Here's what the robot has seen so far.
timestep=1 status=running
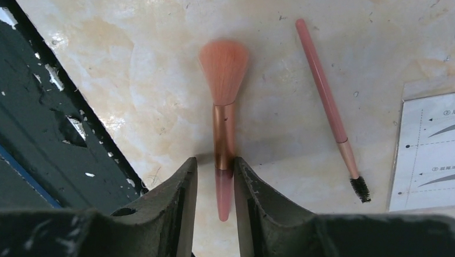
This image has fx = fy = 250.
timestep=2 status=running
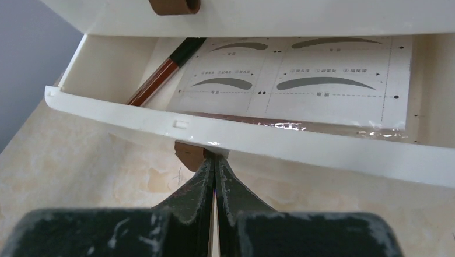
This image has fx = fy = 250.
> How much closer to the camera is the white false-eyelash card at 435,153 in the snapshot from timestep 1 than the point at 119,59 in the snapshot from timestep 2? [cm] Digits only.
9.2
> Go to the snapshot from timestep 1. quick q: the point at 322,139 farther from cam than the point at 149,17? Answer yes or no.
Yes
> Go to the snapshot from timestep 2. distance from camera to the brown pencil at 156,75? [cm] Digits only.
22.5
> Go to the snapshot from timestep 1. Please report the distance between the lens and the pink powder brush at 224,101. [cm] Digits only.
12.5
